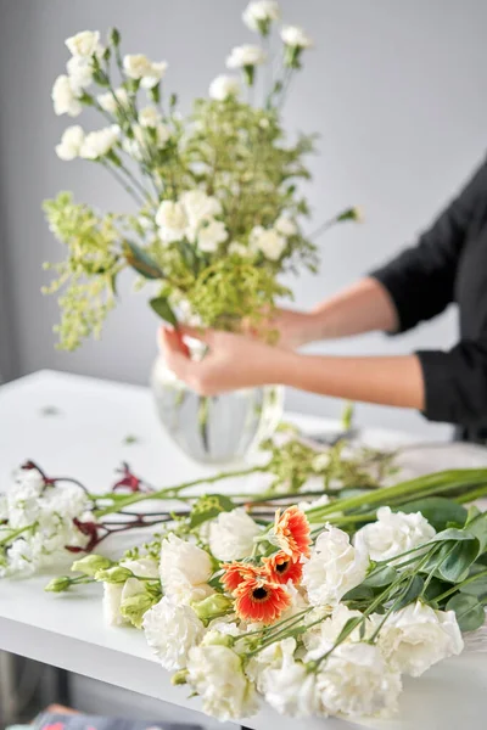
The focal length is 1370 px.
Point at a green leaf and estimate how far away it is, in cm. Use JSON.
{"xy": [437, 511], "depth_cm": 132.2}
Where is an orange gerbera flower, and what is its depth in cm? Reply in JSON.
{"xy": [261, 600], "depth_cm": 110.6}
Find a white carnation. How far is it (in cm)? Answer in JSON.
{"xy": [419, 638], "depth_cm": 108.2}
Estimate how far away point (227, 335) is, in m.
1.711
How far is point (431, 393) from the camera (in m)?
1.795
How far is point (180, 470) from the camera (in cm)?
187.7
